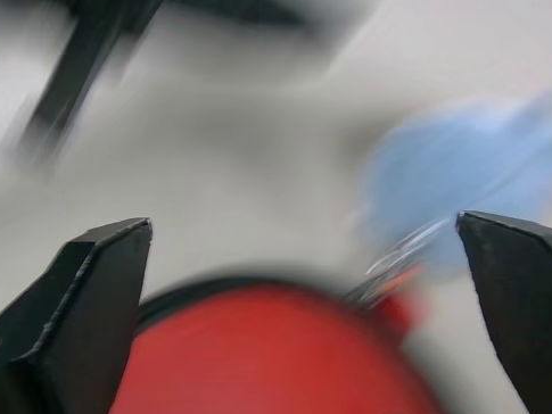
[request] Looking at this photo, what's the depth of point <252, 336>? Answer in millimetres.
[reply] Estimated at 206mm.
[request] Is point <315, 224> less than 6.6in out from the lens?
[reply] no
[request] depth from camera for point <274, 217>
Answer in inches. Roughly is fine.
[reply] 9in, roughly.
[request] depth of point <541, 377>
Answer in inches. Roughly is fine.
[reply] The camera is 3in from point <541, 377>.
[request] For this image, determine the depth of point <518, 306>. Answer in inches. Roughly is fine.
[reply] It's about 3in away.
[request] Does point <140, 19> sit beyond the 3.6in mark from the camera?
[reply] yes
